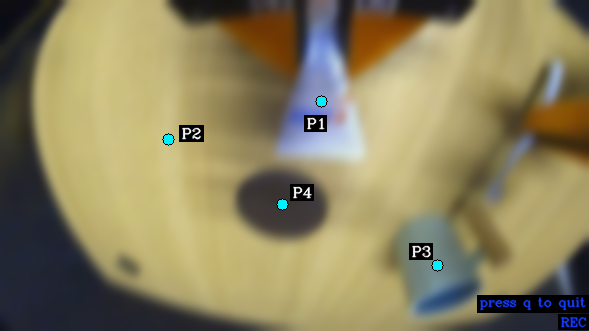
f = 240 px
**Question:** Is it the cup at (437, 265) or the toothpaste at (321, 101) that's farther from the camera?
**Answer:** the cup

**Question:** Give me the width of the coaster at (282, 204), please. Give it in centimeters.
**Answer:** about 8.5 centimeters

